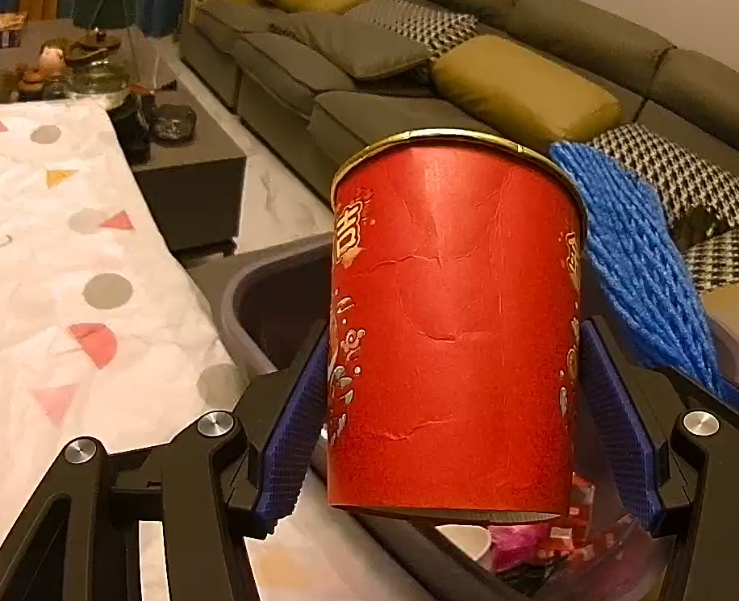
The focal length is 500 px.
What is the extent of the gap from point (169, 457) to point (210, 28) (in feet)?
7.675

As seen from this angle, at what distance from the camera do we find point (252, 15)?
1.883 meters

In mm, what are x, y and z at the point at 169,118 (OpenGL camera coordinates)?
(-425, 347, -906)

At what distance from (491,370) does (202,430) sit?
54 millimetres

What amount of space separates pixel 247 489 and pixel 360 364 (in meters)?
0.036

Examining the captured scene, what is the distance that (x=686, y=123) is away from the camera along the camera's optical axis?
1283 millimetres

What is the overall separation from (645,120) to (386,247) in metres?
1.682

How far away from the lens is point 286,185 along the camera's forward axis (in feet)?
5.359

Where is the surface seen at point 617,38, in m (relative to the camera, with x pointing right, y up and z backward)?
(0.841, 0.891, -1.359)

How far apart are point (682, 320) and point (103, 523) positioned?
17.5cm

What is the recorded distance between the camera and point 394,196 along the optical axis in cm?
10.5

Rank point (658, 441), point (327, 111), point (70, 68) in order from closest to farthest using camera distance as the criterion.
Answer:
point (658, 441) → point (70, 68) → point (327, 111)

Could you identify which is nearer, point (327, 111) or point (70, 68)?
point (70, 68)

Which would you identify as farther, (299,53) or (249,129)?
(249,129)

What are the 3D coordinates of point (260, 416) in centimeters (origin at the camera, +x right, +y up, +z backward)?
(-2.0, -2.2, -8.8)

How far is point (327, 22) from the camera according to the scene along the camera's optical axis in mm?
1662

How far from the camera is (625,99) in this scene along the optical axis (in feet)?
4.670

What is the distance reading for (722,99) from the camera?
1.157m

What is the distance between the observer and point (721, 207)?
3.254 feet

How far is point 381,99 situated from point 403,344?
1.467 meters

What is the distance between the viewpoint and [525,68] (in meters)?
1.433

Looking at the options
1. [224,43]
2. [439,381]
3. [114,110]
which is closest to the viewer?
[439,381]

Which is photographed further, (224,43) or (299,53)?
(224,43)
